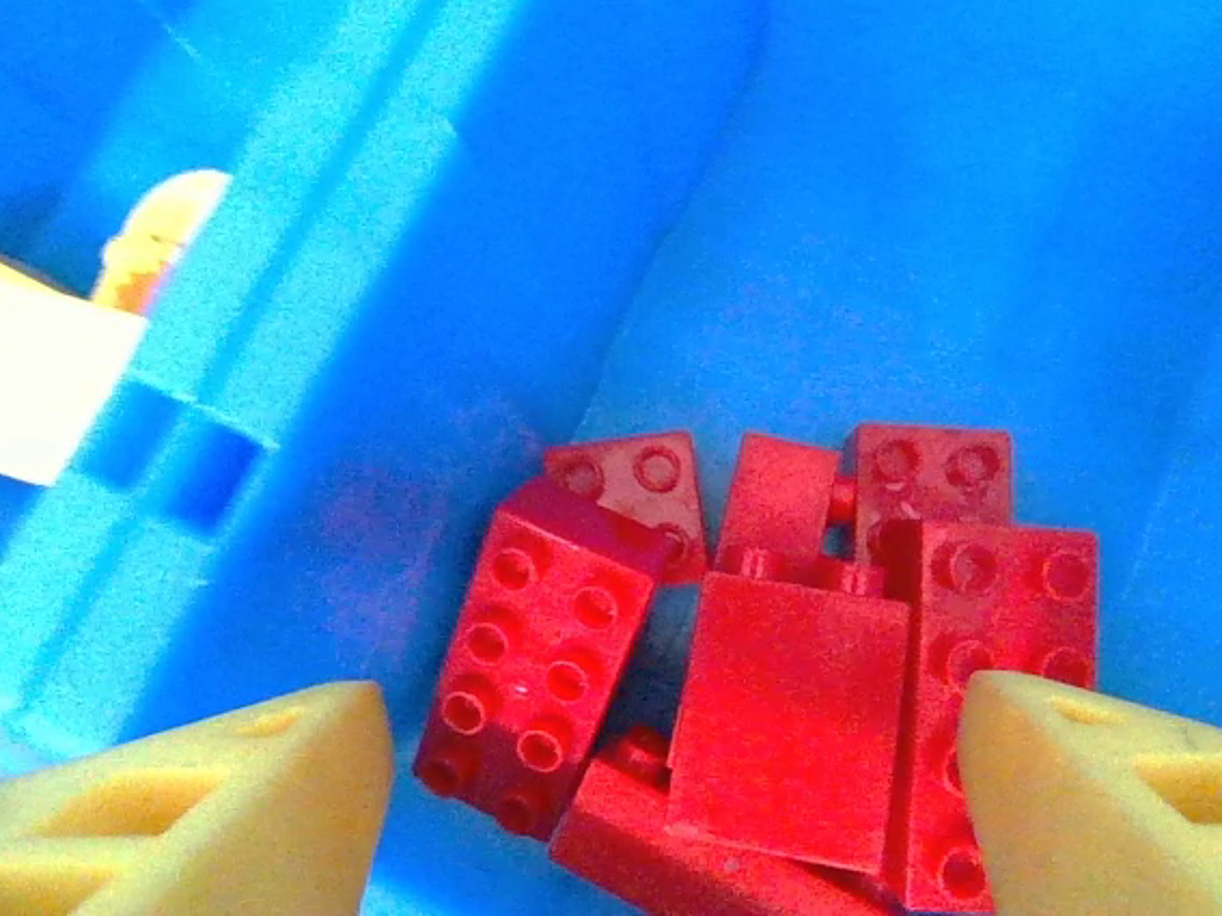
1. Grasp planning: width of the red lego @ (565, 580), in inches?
Around 1.2 in
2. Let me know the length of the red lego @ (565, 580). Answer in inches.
Around 2.4 in
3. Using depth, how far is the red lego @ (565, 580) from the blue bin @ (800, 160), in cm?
Around 11.9 cm
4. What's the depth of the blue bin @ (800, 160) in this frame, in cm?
Around 20.8 cm
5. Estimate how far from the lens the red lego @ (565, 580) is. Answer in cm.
Around 15.2 cm
